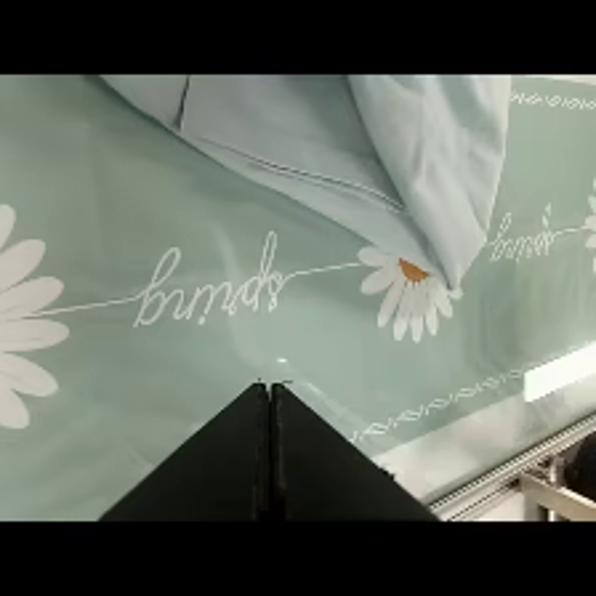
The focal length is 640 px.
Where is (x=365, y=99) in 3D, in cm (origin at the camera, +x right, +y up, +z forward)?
(5.7, 13.5, 41.4)

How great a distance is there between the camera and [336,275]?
0.404 m

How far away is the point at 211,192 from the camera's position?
1.116 ft

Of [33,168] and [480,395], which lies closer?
[33,168]

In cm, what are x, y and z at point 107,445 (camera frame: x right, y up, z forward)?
(-8.2, -6.6, 30.9)

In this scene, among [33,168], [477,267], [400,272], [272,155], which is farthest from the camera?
[477,267]

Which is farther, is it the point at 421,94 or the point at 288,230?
the point at 421,94

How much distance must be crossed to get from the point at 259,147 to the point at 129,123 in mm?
80

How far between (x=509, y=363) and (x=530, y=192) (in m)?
0.148

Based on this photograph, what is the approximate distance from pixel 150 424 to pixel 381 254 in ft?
0.646

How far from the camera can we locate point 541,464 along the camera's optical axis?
0.570 metres

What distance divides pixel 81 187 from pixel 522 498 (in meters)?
0.447

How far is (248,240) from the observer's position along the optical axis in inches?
14.08

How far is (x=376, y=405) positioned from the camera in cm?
43.4

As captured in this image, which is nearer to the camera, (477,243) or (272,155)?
(272,155)

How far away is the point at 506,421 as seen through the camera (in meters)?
0.544

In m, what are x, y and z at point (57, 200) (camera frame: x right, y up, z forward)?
(-0.099, 0.048, 0.287)

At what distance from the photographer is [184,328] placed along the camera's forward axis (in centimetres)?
33.4

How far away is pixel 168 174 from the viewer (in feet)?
1.062

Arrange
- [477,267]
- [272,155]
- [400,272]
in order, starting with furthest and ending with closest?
[477,267], [400,272], [272,155]

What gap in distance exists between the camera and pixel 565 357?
1.994 ft

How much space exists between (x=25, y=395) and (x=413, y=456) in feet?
0.937

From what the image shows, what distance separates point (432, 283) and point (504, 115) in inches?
6.37
